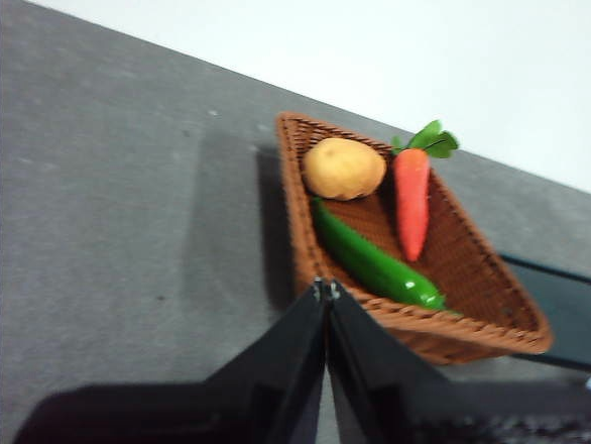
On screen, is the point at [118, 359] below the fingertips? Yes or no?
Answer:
yes
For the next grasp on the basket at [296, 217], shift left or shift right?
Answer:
left
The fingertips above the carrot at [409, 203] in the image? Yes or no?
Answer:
no
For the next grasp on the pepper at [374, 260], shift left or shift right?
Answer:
right
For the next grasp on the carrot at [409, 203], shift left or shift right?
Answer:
right
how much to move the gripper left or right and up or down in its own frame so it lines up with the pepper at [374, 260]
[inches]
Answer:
right 1.5 inches and down 3.7 inches
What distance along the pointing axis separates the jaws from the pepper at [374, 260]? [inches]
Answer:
around 7.9 inches
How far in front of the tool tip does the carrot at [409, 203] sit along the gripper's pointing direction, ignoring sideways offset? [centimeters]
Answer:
around 31.3 centimeters
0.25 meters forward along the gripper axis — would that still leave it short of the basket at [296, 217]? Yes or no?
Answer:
no
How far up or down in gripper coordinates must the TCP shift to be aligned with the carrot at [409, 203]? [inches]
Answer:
down 3.5 inches
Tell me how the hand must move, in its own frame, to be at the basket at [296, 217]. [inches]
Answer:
left 0.8 inches, down 1.9 inches and forward 6.8 inches
